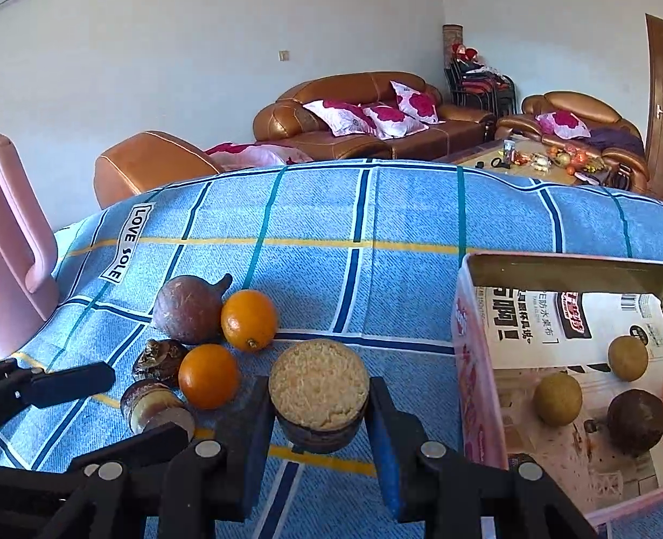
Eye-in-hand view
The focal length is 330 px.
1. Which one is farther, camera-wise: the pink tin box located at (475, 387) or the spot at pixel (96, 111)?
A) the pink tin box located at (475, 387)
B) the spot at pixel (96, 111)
B
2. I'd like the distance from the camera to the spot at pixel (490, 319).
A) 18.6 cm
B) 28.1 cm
A
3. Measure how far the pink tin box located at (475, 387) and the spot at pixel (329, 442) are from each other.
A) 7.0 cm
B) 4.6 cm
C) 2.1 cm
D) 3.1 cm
A
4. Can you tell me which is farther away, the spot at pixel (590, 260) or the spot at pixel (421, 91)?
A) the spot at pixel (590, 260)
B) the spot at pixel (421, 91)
B
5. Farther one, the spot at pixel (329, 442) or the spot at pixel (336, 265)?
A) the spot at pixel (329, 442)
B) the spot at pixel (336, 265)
B
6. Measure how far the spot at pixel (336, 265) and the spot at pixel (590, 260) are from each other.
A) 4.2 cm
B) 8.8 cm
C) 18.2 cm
C
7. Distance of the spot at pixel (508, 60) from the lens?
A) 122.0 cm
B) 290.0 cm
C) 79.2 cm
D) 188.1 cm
B
